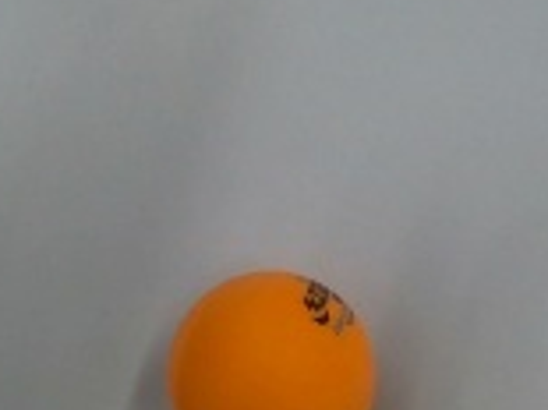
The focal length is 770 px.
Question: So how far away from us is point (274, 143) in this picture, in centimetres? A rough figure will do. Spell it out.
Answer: Twenty centimetres.

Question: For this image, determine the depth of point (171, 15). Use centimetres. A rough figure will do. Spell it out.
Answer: Twenty-one centimetres.

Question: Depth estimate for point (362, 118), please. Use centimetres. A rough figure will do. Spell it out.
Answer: Twenty centimetres.

